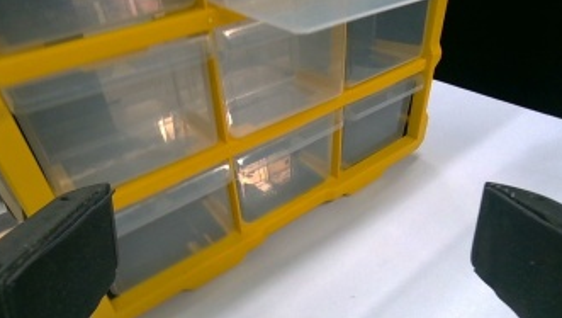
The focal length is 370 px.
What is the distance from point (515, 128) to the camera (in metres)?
0.499

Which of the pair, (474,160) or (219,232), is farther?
(474,160)

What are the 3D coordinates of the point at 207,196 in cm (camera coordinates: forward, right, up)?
(28.9, -5.8, -3.0)

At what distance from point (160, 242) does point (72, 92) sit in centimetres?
13.8

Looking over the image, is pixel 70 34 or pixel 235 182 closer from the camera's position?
pixel 70 34

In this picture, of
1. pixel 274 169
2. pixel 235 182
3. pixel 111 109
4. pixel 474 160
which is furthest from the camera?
pixel 474 160

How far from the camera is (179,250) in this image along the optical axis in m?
0.297

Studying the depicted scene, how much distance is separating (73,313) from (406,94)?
0.376 m

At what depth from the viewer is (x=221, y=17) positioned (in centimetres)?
22.9

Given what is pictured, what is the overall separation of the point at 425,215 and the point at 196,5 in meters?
0.288

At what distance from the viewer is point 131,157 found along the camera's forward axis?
0.232 meters

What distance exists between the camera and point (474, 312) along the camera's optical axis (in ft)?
0.945

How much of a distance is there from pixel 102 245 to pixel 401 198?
1.183 ft

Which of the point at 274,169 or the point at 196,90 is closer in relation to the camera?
the point at 196,90

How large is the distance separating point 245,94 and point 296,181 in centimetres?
11.9

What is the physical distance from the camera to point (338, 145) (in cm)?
36.4

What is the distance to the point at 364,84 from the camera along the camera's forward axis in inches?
13.78

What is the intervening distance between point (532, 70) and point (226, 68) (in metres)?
1.191

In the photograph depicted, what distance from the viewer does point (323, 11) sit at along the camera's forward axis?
0.180m

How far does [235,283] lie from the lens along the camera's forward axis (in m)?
0.314

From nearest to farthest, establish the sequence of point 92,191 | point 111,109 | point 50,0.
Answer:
point 92,191 → point 50,0 → point 111,109

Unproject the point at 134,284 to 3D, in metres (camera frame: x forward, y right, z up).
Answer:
(0.282, -0.117, -0.100)

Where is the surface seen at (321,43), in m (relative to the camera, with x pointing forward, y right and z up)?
(0.293, 0.031, 0.090)
